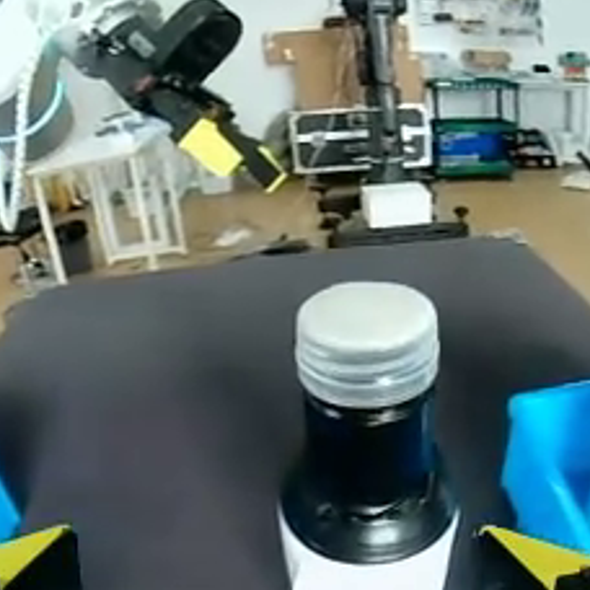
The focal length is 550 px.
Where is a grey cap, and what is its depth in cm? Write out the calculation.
Position in the image: (368, 337)
Endpoints: (296, 345), (438, 345)
Span in the image = 438 − 296 = 142 px
True span ≈ 3.8 cm
Distance from the camera = focal length × true span / span in the image = 550 × 3.8 / 142 = 14.7 cm
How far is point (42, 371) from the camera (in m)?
0.52
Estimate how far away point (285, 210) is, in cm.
338.4
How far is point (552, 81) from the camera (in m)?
3.73
